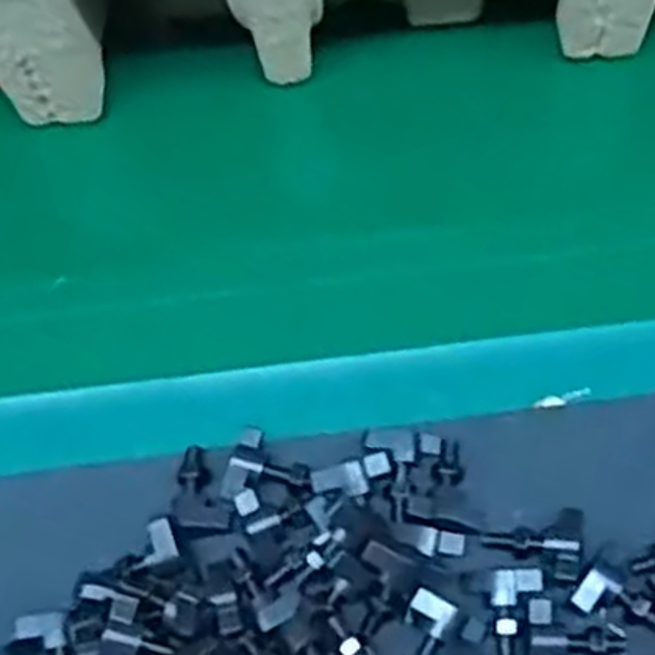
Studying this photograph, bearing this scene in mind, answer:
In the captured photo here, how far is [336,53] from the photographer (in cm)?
47.2

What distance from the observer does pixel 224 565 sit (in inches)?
13.94

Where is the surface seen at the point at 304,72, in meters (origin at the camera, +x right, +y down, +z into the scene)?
(-0.009, -0.108, 0.461)

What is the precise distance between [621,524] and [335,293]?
0.188 metres

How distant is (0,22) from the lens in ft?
1.315

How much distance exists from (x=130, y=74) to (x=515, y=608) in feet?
0.905

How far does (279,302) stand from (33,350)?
108mm

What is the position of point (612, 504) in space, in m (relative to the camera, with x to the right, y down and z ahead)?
(0.096, 0.060, 0.359)

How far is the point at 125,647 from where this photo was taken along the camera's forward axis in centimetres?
32.7

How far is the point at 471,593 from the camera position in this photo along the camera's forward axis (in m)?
0.343

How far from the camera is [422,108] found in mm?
483

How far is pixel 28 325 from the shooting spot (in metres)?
0.467

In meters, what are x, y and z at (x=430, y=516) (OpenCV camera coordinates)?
(0.034, 0.061, 0.347)

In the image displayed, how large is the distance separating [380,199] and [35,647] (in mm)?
248

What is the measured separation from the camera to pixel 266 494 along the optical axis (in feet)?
1.191

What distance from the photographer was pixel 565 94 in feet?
1.566
